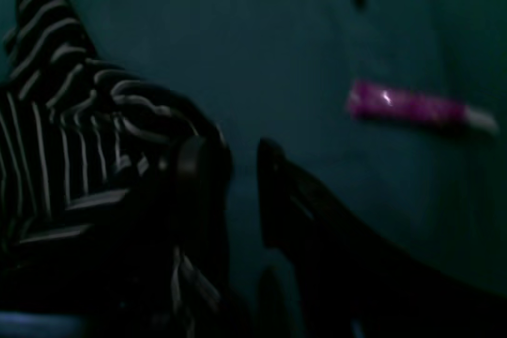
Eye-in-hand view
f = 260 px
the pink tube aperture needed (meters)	0.021
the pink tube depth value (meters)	0.181
